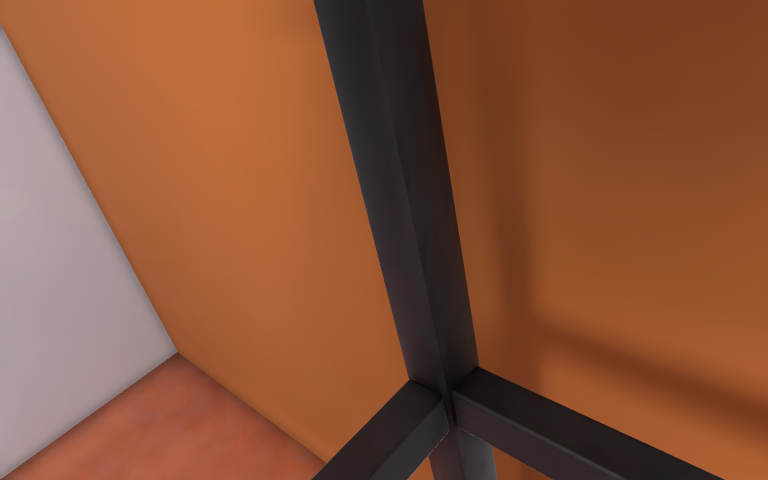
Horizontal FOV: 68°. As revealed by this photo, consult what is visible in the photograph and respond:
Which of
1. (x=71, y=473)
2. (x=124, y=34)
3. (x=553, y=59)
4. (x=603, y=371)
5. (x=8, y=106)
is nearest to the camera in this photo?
(x=553, y=59)

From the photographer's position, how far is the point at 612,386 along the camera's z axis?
0.32m

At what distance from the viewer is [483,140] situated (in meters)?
0.29

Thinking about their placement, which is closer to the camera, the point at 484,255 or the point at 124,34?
the point at 484,255

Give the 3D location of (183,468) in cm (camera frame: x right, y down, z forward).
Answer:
(-28.5, 32.5, 81.0)

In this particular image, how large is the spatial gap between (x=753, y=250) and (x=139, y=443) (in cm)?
87.9

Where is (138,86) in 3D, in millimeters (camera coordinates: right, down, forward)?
(-233, -146, 541)

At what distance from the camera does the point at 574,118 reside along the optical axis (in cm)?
24.9

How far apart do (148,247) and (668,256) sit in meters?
0.72

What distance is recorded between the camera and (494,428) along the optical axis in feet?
0.80

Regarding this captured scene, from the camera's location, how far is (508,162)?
11.27 inches

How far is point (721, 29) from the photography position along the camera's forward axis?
0.19 m

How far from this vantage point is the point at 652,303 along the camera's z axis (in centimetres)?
27.2

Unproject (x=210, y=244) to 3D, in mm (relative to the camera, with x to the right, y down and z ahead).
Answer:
(-193, 5, 632)

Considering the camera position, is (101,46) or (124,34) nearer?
(124,34)

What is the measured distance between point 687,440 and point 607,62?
8.12 inches

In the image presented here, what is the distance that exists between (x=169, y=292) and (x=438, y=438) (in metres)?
0.69

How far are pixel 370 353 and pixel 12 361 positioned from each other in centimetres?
63.2

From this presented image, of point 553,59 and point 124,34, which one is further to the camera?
point 124,34

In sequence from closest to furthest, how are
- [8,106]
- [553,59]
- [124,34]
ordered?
[553,59]
[124,34]
[8,106]

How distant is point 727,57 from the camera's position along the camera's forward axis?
0.20 m

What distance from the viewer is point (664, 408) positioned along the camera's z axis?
30.2cm

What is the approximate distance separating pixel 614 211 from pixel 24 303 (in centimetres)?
85.4
